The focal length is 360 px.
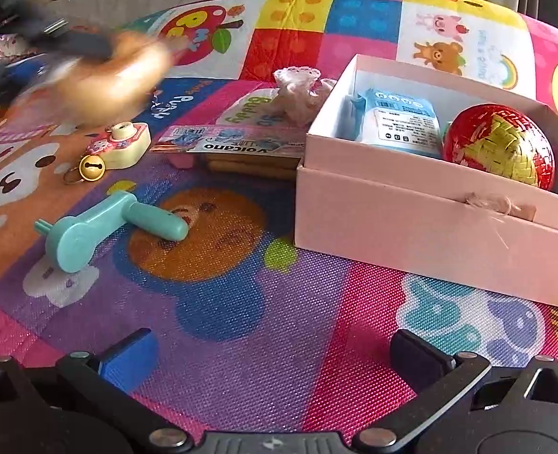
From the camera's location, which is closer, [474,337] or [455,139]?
[474,337]

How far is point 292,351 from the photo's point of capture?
149mm

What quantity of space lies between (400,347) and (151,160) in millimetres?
236

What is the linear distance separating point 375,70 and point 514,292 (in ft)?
0.739

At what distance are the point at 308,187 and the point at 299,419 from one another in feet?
0.343

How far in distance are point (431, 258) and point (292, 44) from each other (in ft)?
1.236

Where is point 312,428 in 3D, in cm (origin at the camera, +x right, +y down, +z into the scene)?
(1.3, 7.7, 12.2)

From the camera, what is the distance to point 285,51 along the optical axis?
0.437m

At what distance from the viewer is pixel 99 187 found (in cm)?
24.8

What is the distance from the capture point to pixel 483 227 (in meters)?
0.151

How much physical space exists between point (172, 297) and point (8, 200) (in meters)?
0.200

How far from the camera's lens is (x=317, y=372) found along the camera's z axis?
14.1 centimetres

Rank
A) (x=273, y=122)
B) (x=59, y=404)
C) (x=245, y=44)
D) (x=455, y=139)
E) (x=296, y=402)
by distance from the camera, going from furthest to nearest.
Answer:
1. (x=245, y=44)
2. (x=273, y=122)
3. (x=455, y=139)
4. (x=296, y=402)
5. (x=59, y=404)

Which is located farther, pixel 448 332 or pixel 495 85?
pixel 495 85

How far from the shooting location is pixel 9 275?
176 millimetres

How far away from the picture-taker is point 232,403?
0.130 metres

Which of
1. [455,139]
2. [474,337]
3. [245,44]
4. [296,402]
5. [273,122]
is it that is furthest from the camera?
[245,44]

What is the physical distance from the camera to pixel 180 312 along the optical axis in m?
0.164

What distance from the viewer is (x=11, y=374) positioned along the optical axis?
0.201ft

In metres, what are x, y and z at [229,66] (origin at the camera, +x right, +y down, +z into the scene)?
(-0.067, -0.222, 0.453)

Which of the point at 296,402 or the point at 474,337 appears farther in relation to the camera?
the point at 474,337

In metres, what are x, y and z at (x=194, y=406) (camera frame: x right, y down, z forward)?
(-0.034, 0.072, 0.128)
